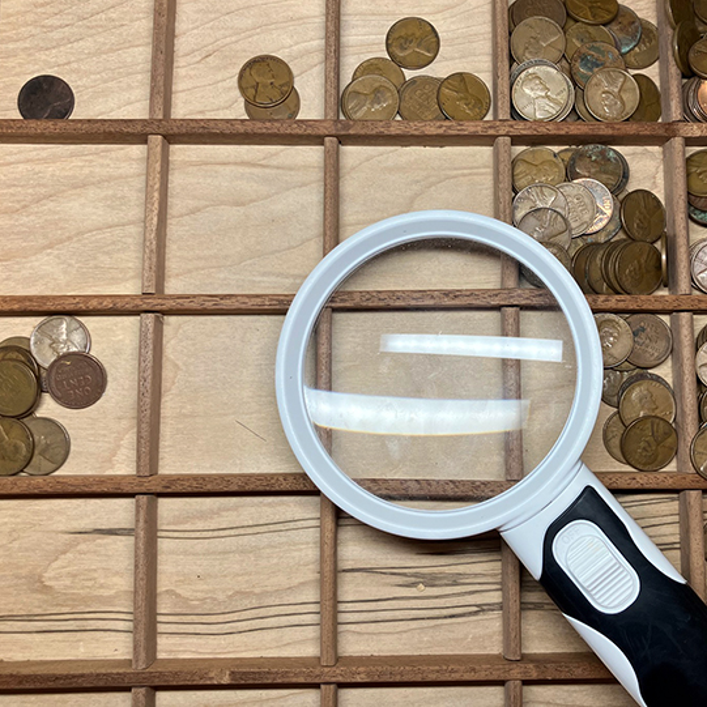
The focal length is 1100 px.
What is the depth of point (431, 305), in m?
0.355
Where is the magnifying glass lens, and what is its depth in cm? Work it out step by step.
Location: (438, 377)
Endpoints: (312, 343), (569, 411)
Span in the image = √((569 - 312)² + (411 - 343)²) = 266 px
True span ≈ 8.3 cm
Depth = focal length × true span / span in the image = 1100 × 8.3 / 266 = 34.3 cm
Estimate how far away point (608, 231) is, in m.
0.391
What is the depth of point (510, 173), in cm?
38.2
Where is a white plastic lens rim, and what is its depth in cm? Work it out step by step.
Location: (499, 503)
Endpoints: (350, 237), (523, 519)
Span in the image = √((523 - 350)² + (519 - 237)²) = 331 px
True span ≈ 10.3 cm
Depth = focal length × true span / span in the image = 1100 × 10.3 / 331 = 34.2 cm
